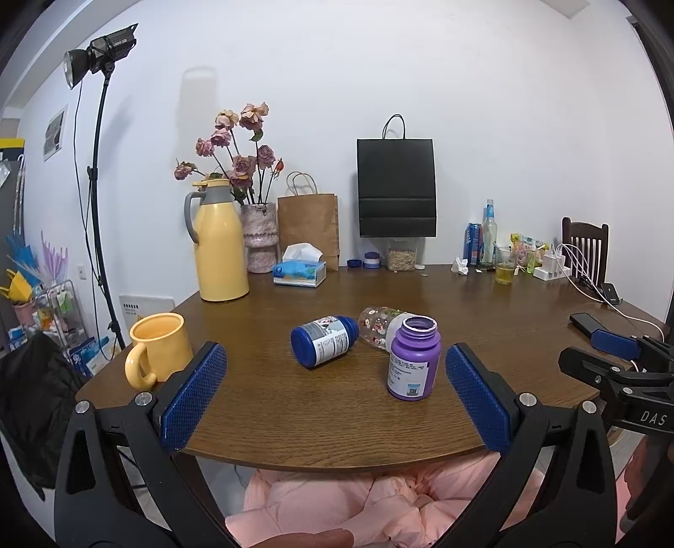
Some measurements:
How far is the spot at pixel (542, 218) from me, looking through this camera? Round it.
about 35in
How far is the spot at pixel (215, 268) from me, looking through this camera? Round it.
about 23in
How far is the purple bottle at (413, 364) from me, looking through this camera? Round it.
about 11in
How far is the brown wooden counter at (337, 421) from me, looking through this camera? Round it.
about 10in
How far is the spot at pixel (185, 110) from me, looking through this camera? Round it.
about 32in
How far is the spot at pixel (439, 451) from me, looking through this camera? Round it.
about 8in
